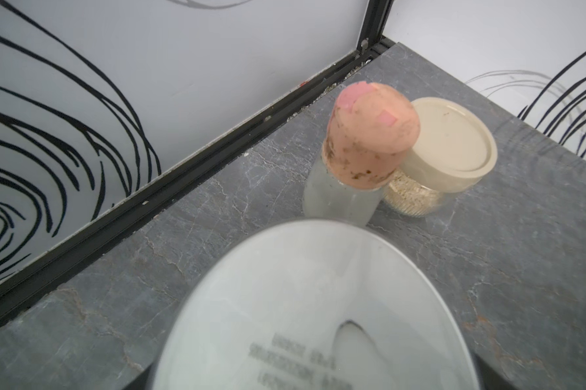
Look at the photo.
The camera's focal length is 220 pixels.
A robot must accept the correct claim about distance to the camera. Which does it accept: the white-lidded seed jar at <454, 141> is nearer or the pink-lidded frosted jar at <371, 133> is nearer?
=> The pink-lidded frosted jar is nearer.
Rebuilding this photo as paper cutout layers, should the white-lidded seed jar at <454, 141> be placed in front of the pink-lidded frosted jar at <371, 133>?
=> No.
